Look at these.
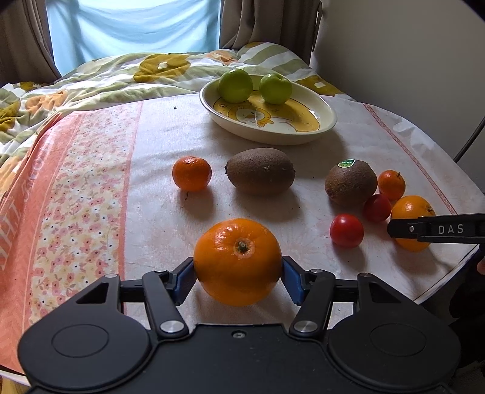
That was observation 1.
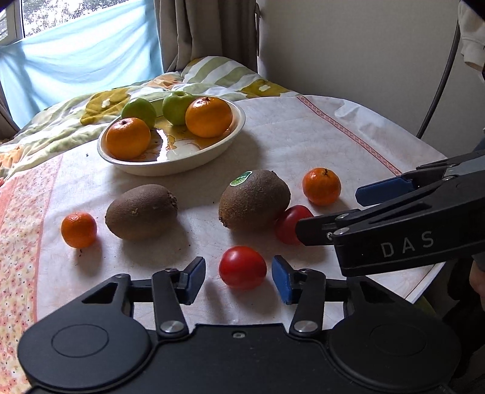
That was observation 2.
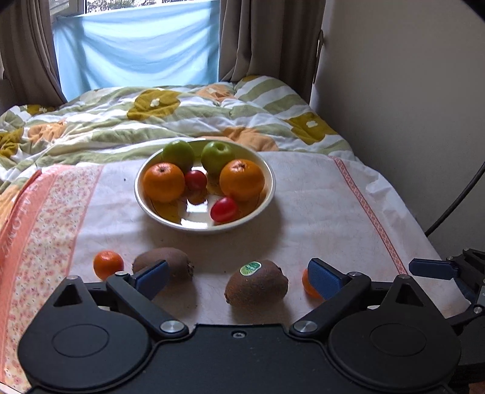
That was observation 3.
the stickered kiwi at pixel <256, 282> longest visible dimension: 63 mm
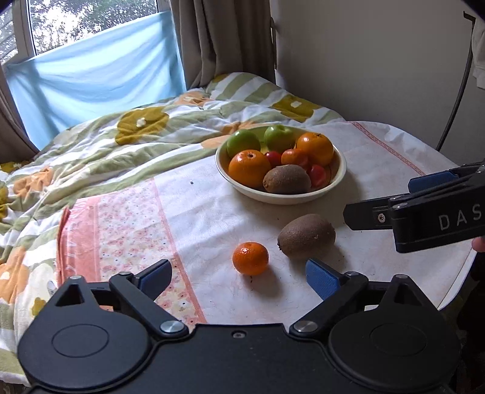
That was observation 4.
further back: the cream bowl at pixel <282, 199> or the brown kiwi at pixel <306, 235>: The cream bowl
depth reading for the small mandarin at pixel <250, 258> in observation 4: 221 mm
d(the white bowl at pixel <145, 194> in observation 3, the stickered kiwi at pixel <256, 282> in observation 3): 194 mm
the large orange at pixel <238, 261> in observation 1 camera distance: 122 mm
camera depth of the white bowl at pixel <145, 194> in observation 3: 295 mm
